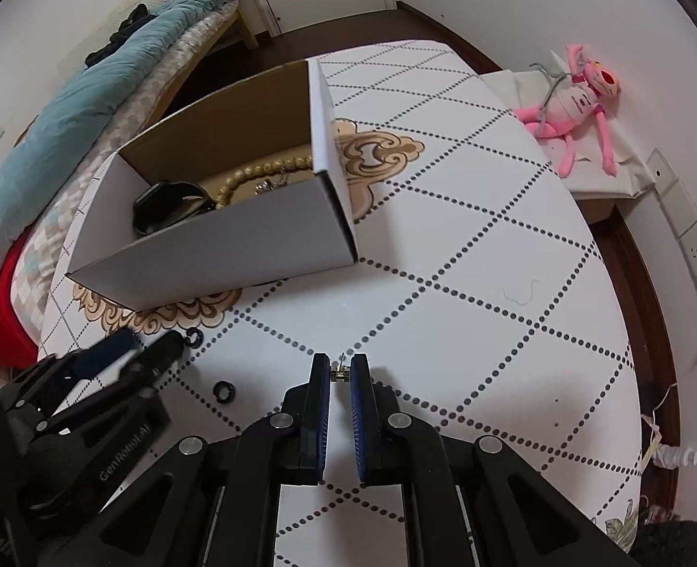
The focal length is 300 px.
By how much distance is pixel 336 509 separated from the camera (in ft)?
0.37

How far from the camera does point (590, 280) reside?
130 mm

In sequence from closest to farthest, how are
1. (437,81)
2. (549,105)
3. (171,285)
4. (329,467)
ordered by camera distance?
(329,467) < (171,285) < (437,81) < (549,105)

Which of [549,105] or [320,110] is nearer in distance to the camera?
[320,110]

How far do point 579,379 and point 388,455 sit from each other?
120 mm

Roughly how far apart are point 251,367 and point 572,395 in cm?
17.4

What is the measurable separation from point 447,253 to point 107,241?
232mm

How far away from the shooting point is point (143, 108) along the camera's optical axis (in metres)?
0.48

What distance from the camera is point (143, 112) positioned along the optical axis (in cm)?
48.3

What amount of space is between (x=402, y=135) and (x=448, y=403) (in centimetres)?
18.3

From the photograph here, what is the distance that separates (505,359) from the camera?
127 mm

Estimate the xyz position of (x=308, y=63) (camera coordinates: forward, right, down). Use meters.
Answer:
(0.146, -0.024, -0.138)

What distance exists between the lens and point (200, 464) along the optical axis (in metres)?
0.05

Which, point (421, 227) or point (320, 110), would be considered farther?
point (421, 227)

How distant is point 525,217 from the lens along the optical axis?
0.15 metres

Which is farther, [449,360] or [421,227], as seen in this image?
[421,227]

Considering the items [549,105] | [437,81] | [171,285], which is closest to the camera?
[171,285]

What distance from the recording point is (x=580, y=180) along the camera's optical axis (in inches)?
16.54

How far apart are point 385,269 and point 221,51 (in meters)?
2.40

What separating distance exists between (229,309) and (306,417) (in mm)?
114

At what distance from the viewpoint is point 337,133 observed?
21.2 cm

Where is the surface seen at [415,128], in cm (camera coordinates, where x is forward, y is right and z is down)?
(20.0, 5.2, -11.9)

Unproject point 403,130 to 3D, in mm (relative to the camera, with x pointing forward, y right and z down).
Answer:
(201, 43, -116)
